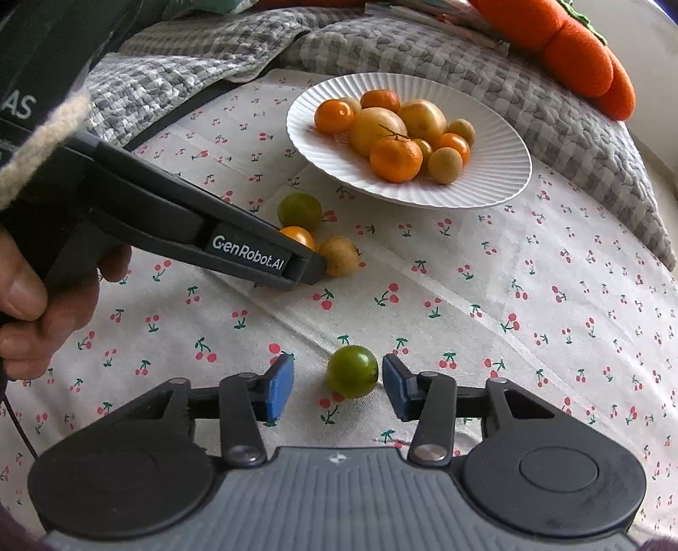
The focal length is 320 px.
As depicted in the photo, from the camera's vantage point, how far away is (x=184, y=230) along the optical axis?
0.237ft

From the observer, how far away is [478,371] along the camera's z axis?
0.171 m

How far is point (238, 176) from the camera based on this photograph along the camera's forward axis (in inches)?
9.77

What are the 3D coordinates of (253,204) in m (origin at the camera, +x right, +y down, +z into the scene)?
(-0.065, -0.065, 0.232)

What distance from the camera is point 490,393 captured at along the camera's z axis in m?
0.079

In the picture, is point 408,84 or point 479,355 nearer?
point 479,355

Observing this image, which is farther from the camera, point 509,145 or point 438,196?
point 509,145

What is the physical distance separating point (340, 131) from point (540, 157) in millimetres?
234

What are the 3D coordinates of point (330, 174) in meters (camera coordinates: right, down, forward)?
(-0.004, -0.071, 0.190)

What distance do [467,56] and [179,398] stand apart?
0.440 meters

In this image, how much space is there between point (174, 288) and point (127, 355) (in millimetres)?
57

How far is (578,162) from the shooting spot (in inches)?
10.09

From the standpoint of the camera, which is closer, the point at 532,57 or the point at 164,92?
the point at 164,92

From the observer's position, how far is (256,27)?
0.326 meters

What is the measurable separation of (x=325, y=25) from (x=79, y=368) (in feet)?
1.883

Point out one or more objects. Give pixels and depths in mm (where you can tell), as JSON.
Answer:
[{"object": "white ribbed plate", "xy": [500, 178], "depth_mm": 213}, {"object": "orange plush cushion", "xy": [572, 43]}, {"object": "small green fruit", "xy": [352, 371], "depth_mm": 151}]

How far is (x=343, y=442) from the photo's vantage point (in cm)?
15.2

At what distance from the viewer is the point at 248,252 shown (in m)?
0.094
